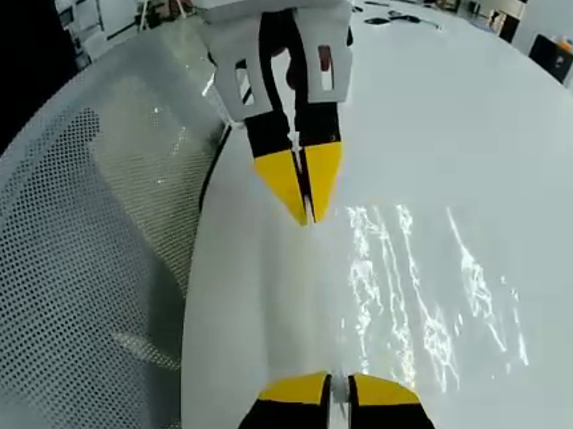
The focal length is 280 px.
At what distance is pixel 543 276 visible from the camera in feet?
0.643

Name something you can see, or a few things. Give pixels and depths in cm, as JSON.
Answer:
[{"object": "table", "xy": [535, 164], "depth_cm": 30.7}, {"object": "bag", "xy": [422, 296], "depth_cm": 19.8}]

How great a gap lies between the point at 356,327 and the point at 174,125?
268 mm

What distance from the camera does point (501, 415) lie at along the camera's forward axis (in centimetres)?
12.7

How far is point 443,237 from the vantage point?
231 millimetres

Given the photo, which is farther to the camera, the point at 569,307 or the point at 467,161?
the point at 467,161

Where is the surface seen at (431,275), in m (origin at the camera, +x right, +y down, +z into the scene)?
(0.119, 0.050, 0.208)

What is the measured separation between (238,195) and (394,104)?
0.270 m

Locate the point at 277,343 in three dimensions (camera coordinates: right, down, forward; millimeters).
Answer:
(-9, 89, 183)

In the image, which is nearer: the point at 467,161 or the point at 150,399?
the point at 150,399

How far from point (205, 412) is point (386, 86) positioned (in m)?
0.480

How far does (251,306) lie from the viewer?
0.201 metres

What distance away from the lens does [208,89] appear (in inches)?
13.33

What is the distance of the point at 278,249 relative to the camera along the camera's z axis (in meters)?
0.229

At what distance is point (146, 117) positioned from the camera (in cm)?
25.3

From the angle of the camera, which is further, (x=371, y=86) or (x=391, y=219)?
(x=371, y=86)

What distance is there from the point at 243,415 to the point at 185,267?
5.42 inches

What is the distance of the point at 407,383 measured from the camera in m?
0.158
